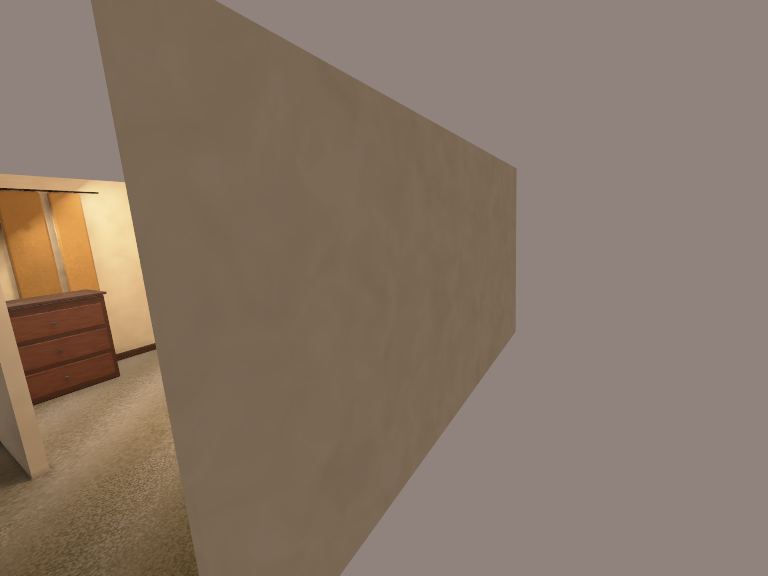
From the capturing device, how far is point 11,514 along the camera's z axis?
2245mm

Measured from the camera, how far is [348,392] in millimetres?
1709

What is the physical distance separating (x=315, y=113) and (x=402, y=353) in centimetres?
144.2

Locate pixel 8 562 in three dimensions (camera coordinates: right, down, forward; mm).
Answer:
(-2115, 1546, 1899)

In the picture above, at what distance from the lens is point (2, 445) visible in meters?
3.053

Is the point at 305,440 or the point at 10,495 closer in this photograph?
the point at 305,440

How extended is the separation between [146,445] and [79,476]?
17.44 inches

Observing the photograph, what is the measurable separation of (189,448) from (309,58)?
1.514 meters

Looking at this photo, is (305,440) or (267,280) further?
(305,440)

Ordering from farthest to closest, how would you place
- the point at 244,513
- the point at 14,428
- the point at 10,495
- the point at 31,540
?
the point at 14,428 → the point at 10,495 → the point at 31,540 → the point at 244,513

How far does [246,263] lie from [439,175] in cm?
181.6

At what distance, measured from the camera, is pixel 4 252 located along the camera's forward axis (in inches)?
161.62

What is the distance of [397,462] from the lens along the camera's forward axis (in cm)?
218.0

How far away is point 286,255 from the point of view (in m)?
1.333

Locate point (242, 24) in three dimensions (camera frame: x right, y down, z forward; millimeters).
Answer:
(-475, -885, 1132)

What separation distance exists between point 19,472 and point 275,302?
3.150 metres

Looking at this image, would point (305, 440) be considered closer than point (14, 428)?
Yes

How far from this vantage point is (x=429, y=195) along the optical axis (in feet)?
7.950

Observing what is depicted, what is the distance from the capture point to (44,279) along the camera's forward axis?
434.0cm

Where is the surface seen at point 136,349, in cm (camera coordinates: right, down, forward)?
(-387.8, 96.4, 528.2)

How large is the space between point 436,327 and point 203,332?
6.084 feet

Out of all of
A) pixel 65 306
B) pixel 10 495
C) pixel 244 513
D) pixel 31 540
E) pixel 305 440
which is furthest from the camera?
pixel 65 306

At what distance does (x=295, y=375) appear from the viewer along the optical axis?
55.09 inches
